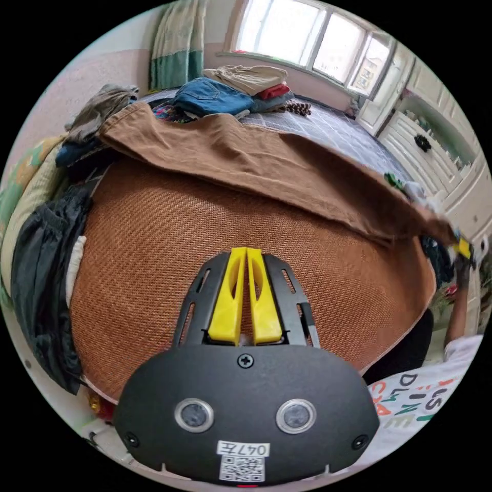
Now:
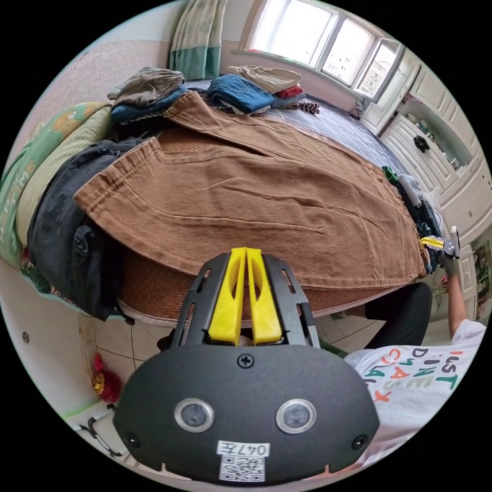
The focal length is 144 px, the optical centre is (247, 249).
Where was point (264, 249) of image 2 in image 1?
hidden
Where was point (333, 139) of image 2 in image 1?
[327, 144]
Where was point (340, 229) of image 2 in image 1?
[325, 311]
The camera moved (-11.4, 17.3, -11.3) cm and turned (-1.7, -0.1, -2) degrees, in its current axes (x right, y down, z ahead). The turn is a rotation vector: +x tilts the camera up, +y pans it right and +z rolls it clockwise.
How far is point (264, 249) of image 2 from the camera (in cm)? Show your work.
Match in image 1: hidden, so can't triangulate
Depth by eye ≈ 29.1 cm
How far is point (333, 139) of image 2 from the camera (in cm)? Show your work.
Match in image 1: (327, 144)
Lens distortion: too large to triangulate
Depth by eye ≈ 76.7 cm
